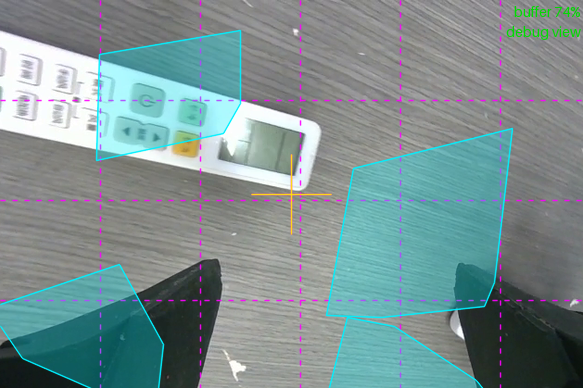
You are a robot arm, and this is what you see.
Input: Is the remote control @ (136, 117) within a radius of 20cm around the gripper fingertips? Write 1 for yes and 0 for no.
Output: 1
